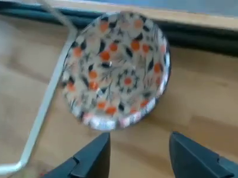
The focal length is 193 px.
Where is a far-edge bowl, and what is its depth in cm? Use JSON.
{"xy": [117, 67], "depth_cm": 24.0}
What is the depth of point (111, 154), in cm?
23.5
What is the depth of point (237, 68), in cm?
19.7
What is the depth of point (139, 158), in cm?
22.1
